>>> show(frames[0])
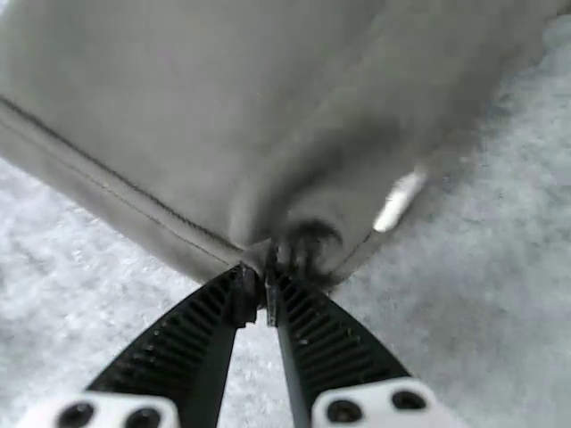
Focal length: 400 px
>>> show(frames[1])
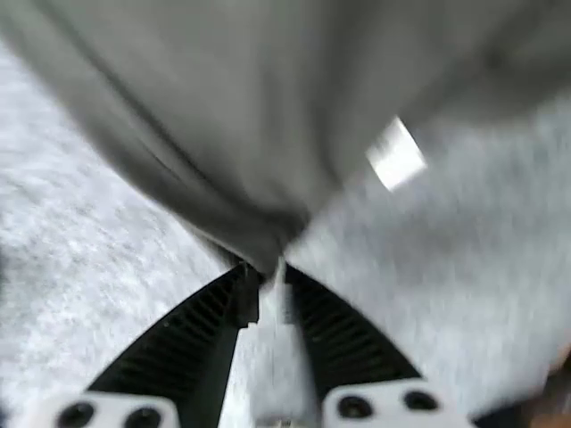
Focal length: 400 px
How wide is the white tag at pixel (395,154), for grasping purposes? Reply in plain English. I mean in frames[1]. The width across the white tag at pixel (395,154) works out to 0.019 m.
